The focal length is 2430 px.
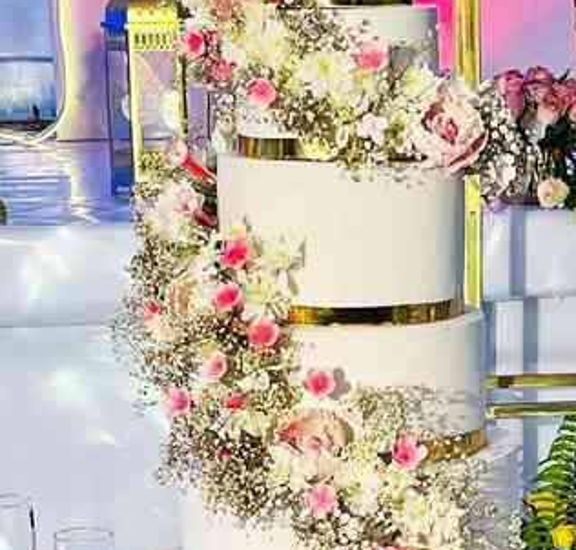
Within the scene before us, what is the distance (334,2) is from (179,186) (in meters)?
0.27

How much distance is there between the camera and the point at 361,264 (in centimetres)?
251

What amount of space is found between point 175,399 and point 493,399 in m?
2.28

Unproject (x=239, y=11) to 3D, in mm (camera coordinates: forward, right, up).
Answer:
(2531, -50, 273)

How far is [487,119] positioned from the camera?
2521 millimetres

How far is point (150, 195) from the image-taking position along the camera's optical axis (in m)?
2.69

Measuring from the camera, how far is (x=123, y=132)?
4829 mm

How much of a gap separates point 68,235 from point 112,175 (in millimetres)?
556

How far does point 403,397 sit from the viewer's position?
254 centimetres

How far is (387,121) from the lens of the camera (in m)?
2.48

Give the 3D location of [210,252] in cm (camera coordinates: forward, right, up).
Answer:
(253, -8, 2)

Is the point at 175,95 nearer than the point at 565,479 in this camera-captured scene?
Yes

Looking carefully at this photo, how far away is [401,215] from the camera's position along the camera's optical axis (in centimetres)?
251

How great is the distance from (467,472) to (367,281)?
0.77 ft

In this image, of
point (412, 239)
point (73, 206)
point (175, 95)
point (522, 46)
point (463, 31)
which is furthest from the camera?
point (522, 46)

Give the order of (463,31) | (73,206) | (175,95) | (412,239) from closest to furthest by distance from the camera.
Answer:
(412,239) < (175,95) < (463,31) < (73,206)

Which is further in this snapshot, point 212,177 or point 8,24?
point 8,24

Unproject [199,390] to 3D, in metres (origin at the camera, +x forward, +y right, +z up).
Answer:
(2.56, -0.09, -0.12)

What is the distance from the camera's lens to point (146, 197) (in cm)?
271

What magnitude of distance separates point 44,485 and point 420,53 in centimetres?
228

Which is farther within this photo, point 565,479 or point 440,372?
point 565,479

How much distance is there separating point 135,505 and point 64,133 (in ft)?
5.75

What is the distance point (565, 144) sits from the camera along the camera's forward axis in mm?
4696
